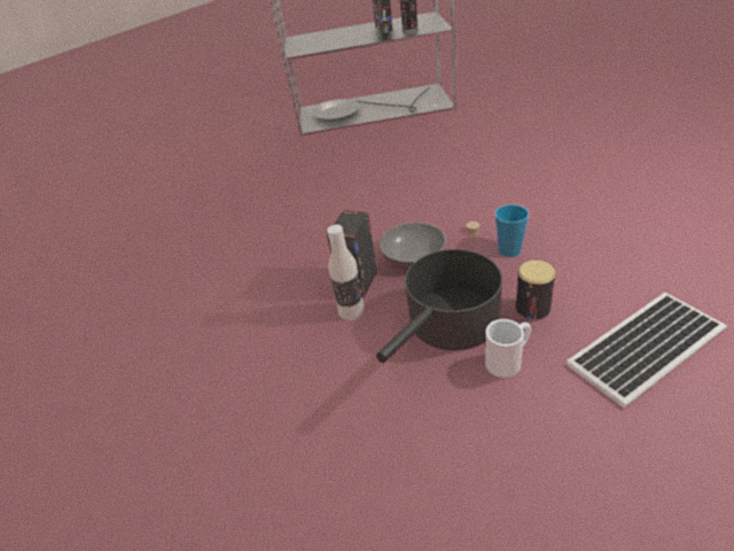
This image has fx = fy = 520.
[INFO] depth of the pot located at 450,292: 4 ft
[INFO] extra camera distance the point at 319,265 compared to the can located at 535,289: 1 ft
[INFO] camera depth of the bowl located at 411,242: 4 ft
[INFO] the mug located at 505,355 depth: 3 ft
[INFO] deeper of the point at 179,313 and the point at 295,402: the point at 179,313
[INFO] camera distance the point at 545,167 minus the point at 467,321: 2 ft
